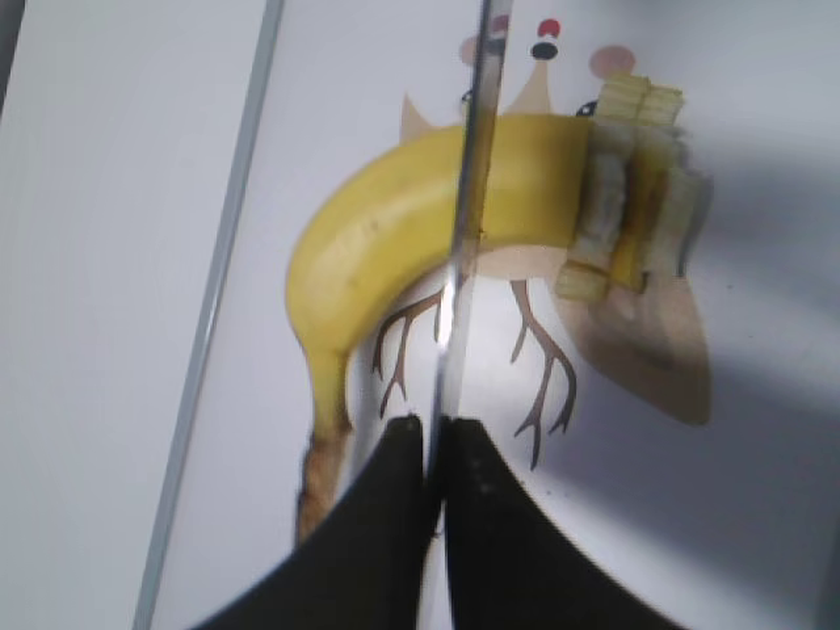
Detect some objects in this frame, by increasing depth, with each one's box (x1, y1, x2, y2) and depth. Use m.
banana slice: [587, 119, 637, 164]; 0.175 m
banana slice: [568, 154, 626, 270]; 0.175 m
banana slice: [610, 127, 680, 293]; 0.175 m
banana slice: [644, 167, 701, 276]; 0.179 m
white cutting board: [155, 0, 840, 630]; 0.180 m
banana slice: [595, 74, 651, 121]; 0.184 m
banana slice: [637, 85, 685, 126]; 0.187 m
yellow banana: [286, 114, 592, 541]; 0.193 m
banana slice: [554, 261, 609, 302]; 0.197 m
white cutting board: [0, 0, 264, 630]; 0.279 m

